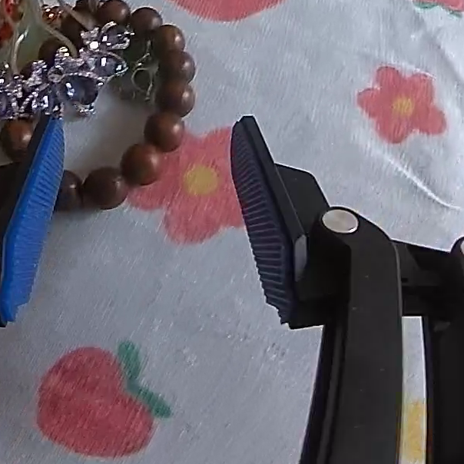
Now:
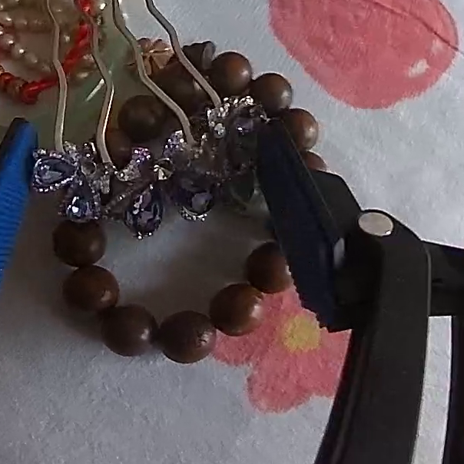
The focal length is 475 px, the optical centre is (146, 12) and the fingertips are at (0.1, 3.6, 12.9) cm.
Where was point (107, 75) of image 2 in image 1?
[23, 34]
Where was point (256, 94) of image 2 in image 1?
[132, 23]
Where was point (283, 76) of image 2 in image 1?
[153, 8]
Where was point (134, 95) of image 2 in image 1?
[43, 42]
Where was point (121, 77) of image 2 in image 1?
[35, 34]
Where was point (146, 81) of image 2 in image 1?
[49, 30]
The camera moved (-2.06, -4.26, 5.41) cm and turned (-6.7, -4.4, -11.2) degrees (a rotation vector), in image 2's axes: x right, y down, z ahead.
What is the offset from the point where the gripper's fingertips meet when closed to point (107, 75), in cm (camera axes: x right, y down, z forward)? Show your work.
In image 1: (23, 34)
Lens distortion: small
Corrected for the turn = (23, 34) rotated by (6.7, 4.4, 11.2) degrees = (64, -42)
Parallax in y = -42 - 75 = -117 px
Pixels from centre = -42 - 12 = -54 px
Depth = (focal length * move down - pixels from centre * move ahead) / parallax = (475 * (-4.26) - (-54) * 5.41) / (-117) = (-2023.5 - (-292.14)) / (-117) = -1731.36 / (-117) = 14.8 cm
Right of the camera = (x - centre x) * depth / focal length = (107 - 146) * 14.8 / 475 = -1.2 cm
Down from the camera = (y - centre y) * depth / focal length = (75 - 12) * 14.8 / 475 = 2.0 cm
Offset = (right, down, depth) - fingertips = (-1.2, 2.0, 14.8) - (0.1, 3.6, 12.9) = (-1.3, -1.6, 1.9) cm
Between the fingers? no
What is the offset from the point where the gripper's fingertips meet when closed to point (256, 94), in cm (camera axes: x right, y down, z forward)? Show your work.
In image 1: (132, 23)
Lens distortion: small
Corrected for the turn = (132, 23) rotated by (6.7, 4.4, 11.2) degrees = (172, -32)
Parallax in y = -32 - 94 = -126 px
Pixels from centre = -32 - 12 = -44 px
Depth = (focal length * move down - pixels from centre * move ahead) / parallax = (475 * (-4.26) - (-44) * 5.41) / (-126) = (-2023.5 - (-238.04)) / (-126) = -1785.46 / (-126) = 14.2 cm
Right of the camera: about 3.4 cm
Down from the camera: about 2.5 cm
Offset = (right, down, depth) - fingertips = (3.4, 2.5, 14.2) - (0.1, 3.6, 12.9) = (3.3, -1.1, 1.3) cm
Between the fingers? maybe
